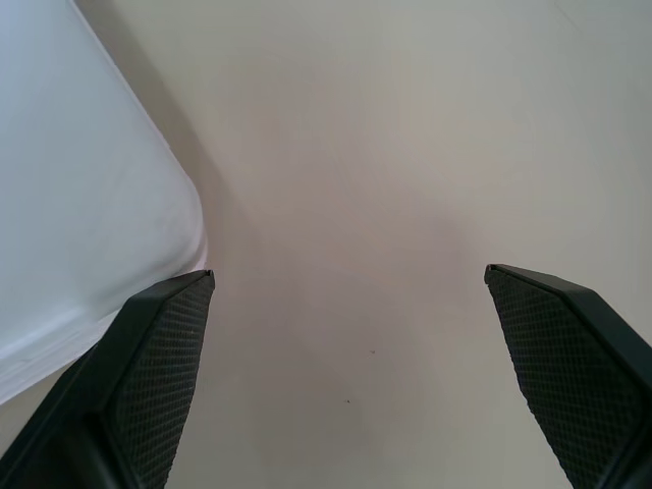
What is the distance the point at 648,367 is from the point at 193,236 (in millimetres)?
93

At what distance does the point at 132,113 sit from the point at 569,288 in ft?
0.385

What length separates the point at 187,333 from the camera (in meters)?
0.082

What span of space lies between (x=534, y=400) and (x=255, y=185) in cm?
9.5

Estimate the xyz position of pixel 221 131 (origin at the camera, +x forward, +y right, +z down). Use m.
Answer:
(0.133, -0.033, -0.037)

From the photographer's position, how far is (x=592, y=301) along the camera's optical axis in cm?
7.2

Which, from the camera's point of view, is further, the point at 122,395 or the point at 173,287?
the point at 173,287

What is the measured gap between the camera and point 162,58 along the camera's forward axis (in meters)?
0.137

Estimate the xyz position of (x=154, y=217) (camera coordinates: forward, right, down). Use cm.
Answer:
(9.9, -4.1, -0.7)

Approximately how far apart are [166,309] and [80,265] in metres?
0.037

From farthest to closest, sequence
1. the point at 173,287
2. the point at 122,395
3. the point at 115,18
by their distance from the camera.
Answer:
the point at 115,18
the point at 173,287
the point at 122,395

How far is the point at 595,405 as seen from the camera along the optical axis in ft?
0.209

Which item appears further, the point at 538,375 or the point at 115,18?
the point at 115,18

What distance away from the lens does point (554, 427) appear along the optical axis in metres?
0.074

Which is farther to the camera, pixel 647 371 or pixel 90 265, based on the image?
pixel 90 265

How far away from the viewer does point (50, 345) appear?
9.2 centimetres

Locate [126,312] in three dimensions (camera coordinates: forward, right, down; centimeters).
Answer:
(6.9, -3.4, 1.2)

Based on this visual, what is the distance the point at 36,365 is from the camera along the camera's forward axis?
91 mm

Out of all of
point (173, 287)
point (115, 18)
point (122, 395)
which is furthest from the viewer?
point (115, 18)

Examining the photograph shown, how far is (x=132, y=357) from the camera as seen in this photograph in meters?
0.061

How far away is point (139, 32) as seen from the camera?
138 mm

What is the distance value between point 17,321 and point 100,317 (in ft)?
0.061

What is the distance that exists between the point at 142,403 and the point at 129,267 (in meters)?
0.042
